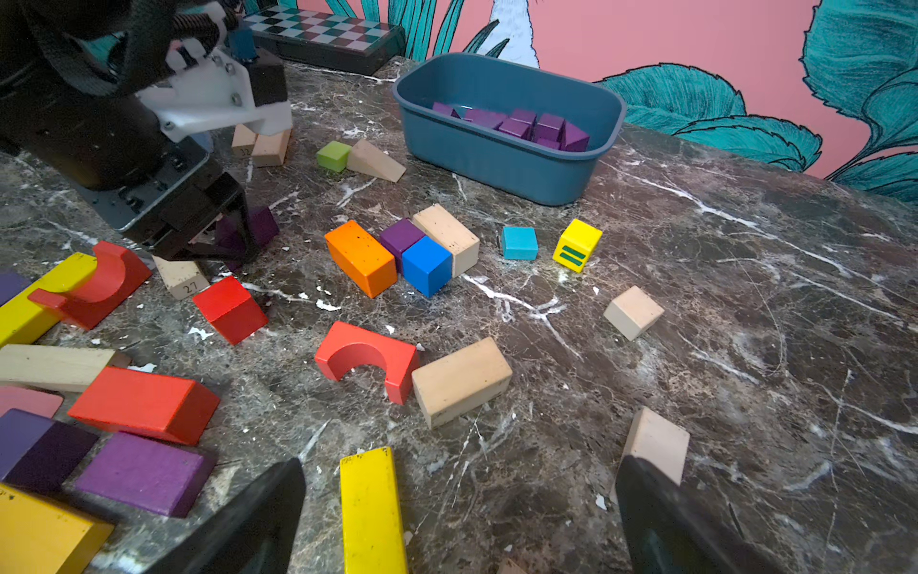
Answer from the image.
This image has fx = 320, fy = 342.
The vertical direction in the picture that takes the dark blue storage bin seen at x=464, y=80 to the yellow block seen at x=374, y=543 is down.
depth from camera, the dark blue storage bin seen at x=464, y=80 vs the cube seen at x=425, y=259: farther
Along the image's vertical axis, the cube seen at x=425, y=259 is displaced from the dark blue storage bin seen at x=464, y=80 in this direction: down.
the depth move for the yellow block seen at x=374, y=543 to reach the cube seen at x=425, y=259, relative to the camera, is farther
